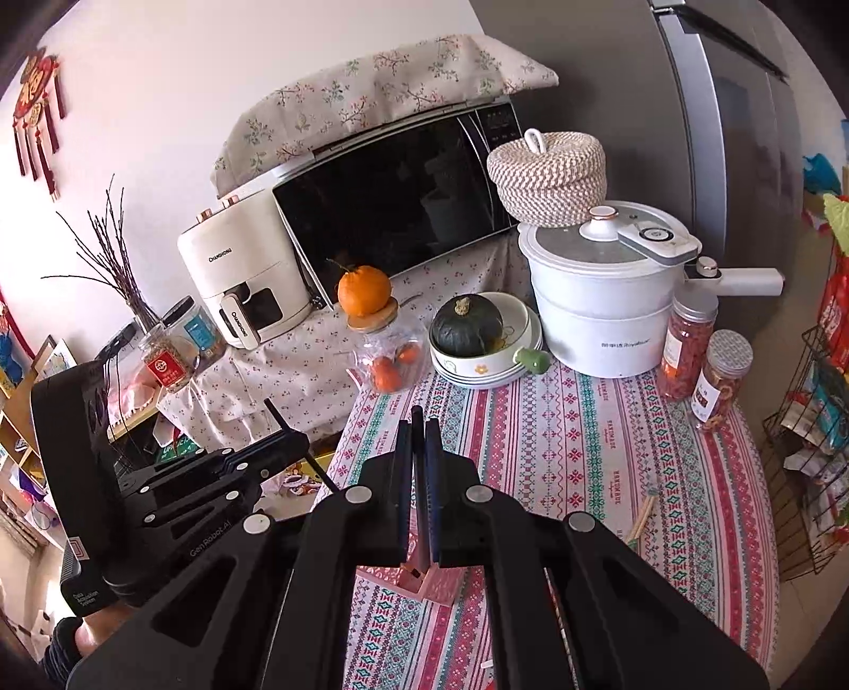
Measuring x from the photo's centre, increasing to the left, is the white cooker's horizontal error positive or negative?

negative

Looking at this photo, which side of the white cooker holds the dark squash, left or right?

left

